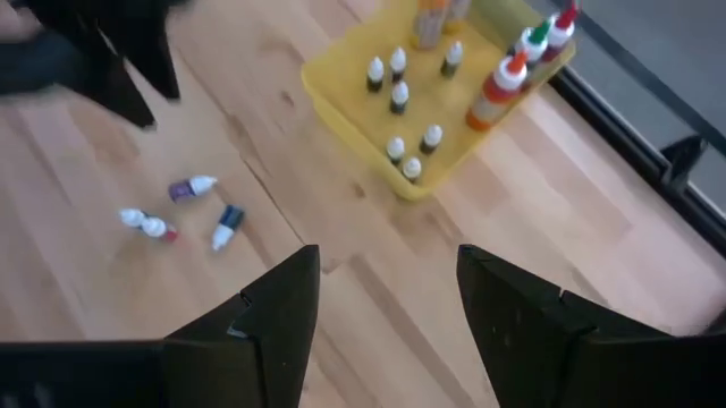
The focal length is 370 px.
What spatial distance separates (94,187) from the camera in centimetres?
39.9

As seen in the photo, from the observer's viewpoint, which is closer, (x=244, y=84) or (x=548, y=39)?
(x=548, y=39)

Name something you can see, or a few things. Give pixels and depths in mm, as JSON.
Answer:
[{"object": "tray", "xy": [437, 108], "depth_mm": 443}]

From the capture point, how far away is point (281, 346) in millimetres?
67

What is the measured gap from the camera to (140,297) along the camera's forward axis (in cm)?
36.7

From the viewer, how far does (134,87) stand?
0.256 m

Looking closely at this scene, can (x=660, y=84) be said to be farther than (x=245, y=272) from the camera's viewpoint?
Yes

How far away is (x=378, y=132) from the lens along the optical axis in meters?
0.431

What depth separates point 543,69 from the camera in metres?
0.382

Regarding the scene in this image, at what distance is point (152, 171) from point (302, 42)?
0.237 metres

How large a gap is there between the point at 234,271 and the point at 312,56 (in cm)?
27.5

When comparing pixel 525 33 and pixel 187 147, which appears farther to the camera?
pixel 187 147

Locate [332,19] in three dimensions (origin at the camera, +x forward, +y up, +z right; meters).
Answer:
(0.477, 0.236, -0.035)

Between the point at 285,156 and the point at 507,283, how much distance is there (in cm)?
36.3

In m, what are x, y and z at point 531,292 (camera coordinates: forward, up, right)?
(0.076, -0.019, 0.036)

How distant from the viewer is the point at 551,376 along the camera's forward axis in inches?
2.62

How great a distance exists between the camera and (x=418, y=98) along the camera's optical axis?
1.464 ft

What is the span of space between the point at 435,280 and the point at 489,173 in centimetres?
13.8
